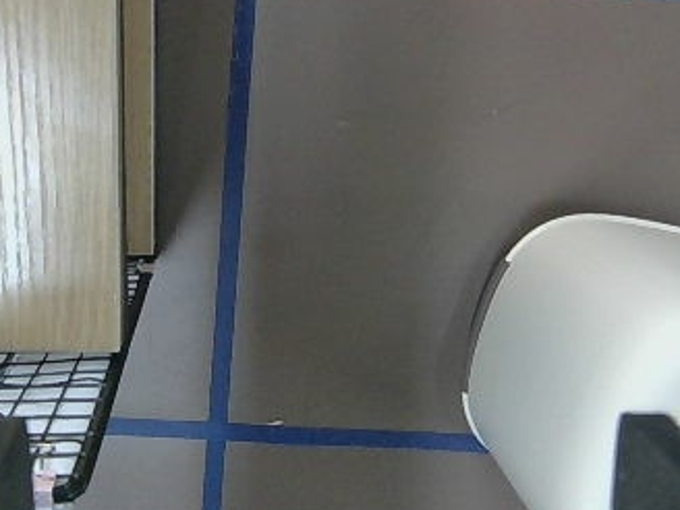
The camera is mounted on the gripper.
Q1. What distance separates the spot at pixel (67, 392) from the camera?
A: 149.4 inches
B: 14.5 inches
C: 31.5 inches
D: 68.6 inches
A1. B

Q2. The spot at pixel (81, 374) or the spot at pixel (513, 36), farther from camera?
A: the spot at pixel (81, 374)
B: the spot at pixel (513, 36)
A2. B

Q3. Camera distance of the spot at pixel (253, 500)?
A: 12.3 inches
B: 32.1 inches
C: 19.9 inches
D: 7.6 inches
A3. C

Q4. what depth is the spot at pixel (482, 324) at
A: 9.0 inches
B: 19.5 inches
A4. B

